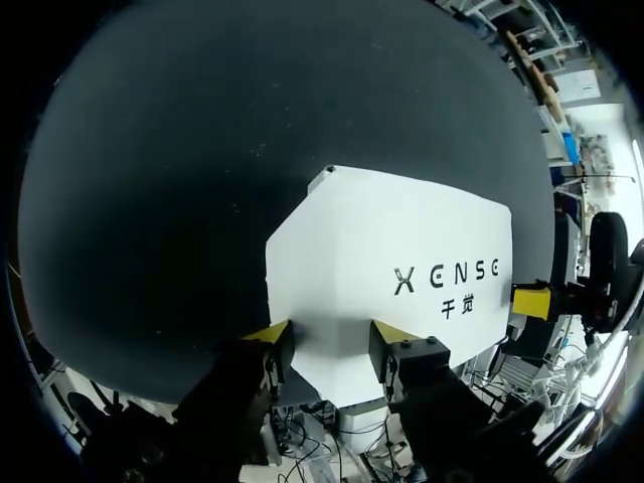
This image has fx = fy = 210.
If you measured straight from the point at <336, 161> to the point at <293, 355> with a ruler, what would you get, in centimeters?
13.4 cm
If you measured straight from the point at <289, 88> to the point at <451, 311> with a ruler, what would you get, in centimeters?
21.4 cm
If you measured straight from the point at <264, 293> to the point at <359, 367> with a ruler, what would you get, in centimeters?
8.0 cm
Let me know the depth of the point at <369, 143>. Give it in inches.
6.0 in
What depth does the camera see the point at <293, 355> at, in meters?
0.114 m
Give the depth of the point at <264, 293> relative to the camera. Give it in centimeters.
13.7 cm
